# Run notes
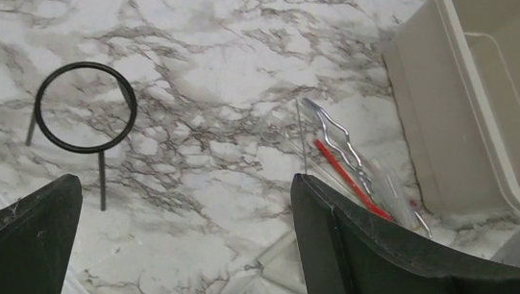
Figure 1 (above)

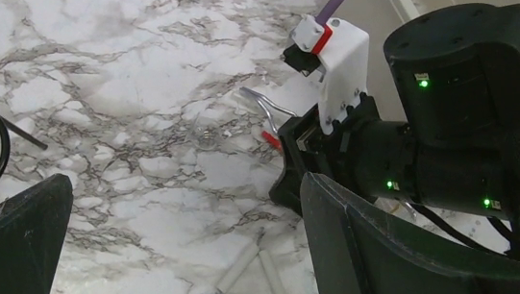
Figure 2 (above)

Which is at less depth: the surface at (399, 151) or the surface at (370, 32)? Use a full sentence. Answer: Of the surface at (399, 151) and the surface at (370, 32), the one in front from the camera's view is the surface at (399, 151).
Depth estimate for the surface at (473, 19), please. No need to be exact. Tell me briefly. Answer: The depth of the surface at (473, 19) is 220mm.
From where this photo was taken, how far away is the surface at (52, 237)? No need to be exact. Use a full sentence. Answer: The distance between the camera and the surface at (52, 237) comes out to 122mm.
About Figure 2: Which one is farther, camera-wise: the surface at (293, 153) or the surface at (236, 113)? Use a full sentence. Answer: Of the surface at (293, 153) and the surface at (236, 113), the one farther from the camera is the surface at (236, 113).
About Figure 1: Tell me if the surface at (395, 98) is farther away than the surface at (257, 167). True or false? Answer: true
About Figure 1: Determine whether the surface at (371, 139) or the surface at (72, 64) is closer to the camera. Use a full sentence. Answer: Comparing the surface at (371, 139) and the surface at (72, 64), the smaller distance from the camera belongs to the surface at (72, 64).
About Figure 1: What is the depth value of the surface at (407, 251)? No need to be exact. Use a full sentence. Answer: From where the picture was taken, the surface at (407, 251) is about 85mm away.
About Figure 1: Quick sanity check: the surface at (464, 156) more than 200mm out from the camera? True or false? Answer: true
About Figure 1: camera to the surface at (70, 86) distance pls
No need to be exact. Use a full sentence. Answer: As far as I can tell, the surface at (70, 86) is 449mm from the camera.
